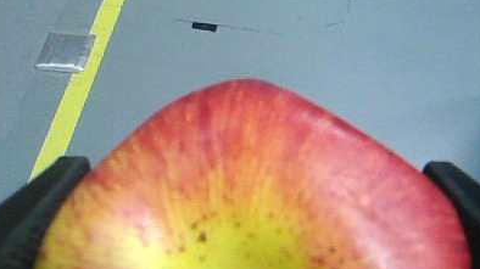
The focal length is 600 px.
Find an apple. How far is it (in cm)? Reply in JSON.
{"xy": [250, 230], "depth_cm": 9.5}
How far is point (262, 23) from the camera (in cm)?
152.0
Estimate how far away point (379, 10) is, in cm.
153.4
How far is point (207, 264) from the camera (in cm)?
9.3
